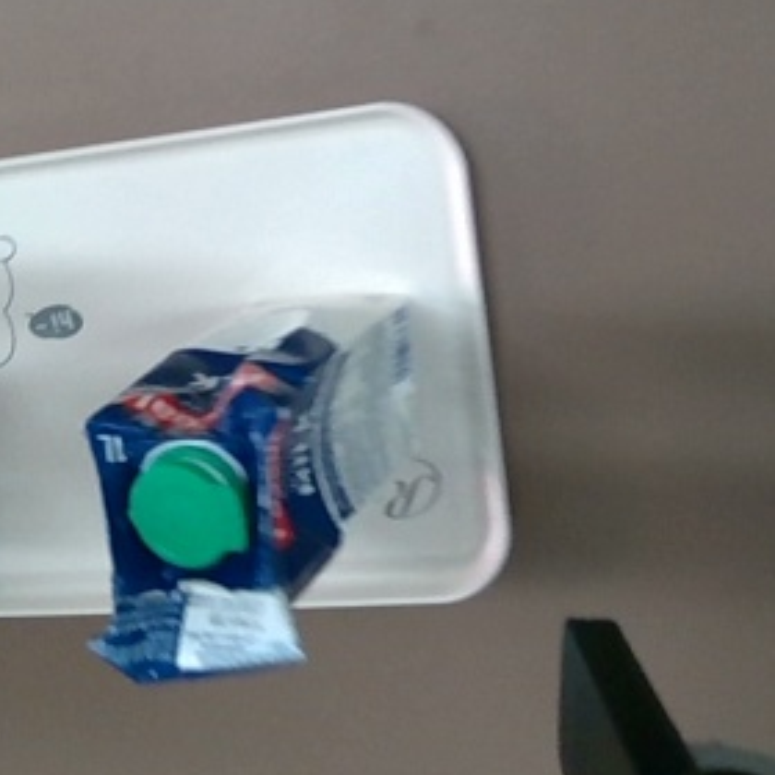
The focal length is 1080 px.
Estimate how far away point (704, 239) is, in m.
0.44
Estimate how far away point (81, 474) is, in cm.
52.2
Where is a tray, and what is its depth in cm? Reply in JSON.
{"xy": [17, 292], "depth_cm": 51.6}
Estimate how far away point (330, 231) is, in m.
0.48
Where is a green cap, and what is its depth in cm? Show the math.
Position in the image: (189, 507)
Endpoints: (189, 444), (189, 568)
Span in pixels = 568 − 444 = 124 px
Real span ≈ 3.5 cm
Depth = focal length × real span ÷ span in pixels = 1080 × 3.5 ÷ 124 = 30.5 cm
